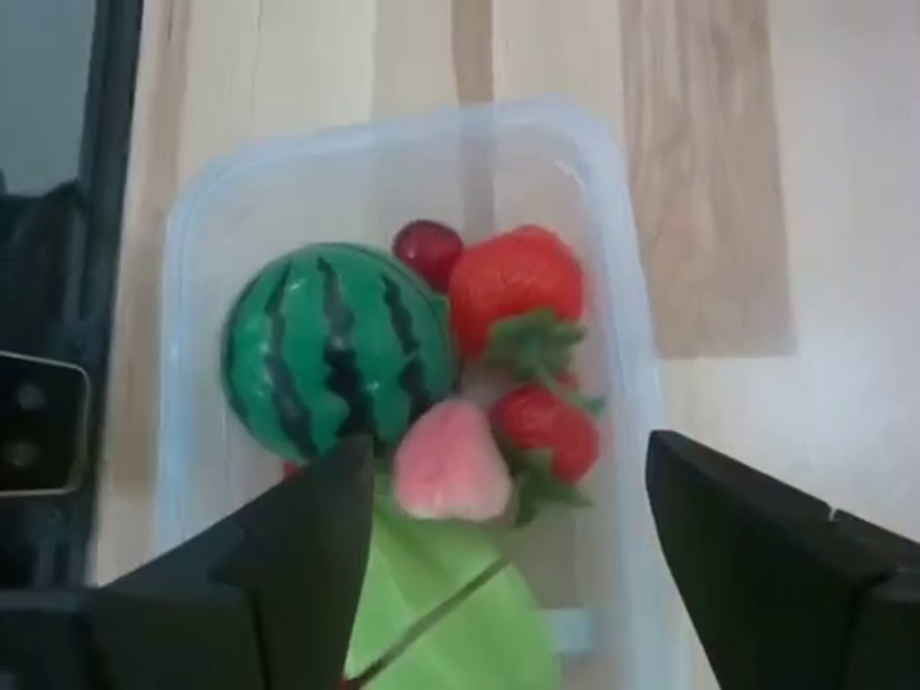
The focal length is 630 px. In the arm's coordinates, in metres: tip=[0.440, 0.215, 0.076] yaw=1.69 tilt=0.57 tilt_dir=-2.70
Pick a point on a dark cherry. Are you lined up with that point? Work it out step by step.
Dark cherry: pixel (426, 244)
Spot straight below the gripper: (535, 457)
Error right in the image ≈ -0.032 m
Error up in the image ≈ 0.061 m
Image right, in the arm's axes = (cos(yaw), sin(yaw)) = (cos(1.69), sin(1.69)) = (-0.119, 0.993)
Image up, in the arm's axes = (-sin(yaw), cos(yaw)) = (-0.993, -0.119)
Move = error right × image right + error up × image up = -0.032 × (-0.119, 0.993) + 0.061 × (-0.993, -0.119) = (-0.057, -0.039) m
Target = tip + move = (0.440, 0.215) + (-0.057, -0.039) = (0.383, 0.176) m
Length of the move = √((-0.057)² + (-0.039)²) = 0.069 m
Lined up (within 0.02 m)? 0.069 ≥ 0.02, so no
